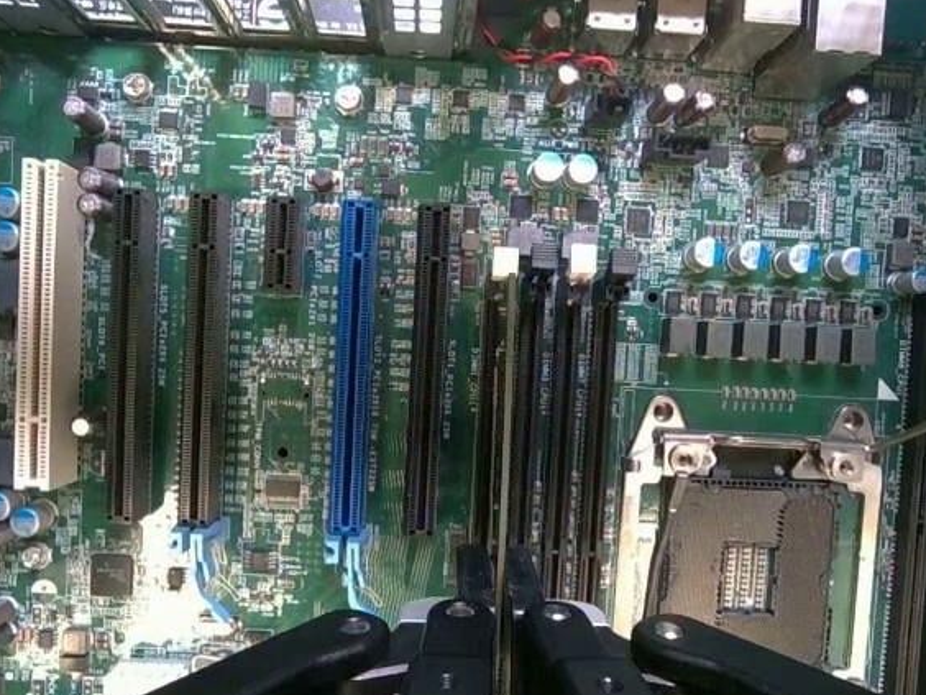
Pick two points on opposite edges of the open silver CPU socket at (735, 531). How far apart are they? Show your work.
True size ≈ 7.9 cm
Edge pixels: (618, 521), (879, 544)
Apparent size = √((879 - 618)² + (544 - 521)²) = 262 px
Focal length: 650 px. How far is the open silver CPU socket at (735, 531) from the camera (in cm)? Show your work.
Distance from the camera = focal length × true size / apparent size = 650 × 7.9 / 262 = 19.6 cm
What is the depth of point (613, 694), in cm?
8.3
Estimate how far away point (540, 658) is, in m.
0.099
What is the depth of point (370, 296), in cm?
17.5
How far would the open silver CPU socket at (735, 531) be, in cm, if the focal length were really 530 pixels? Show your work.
Distance from the camera = focal length × true size / apparent size = 530 × 7.9 / 262 = 16.0 cm
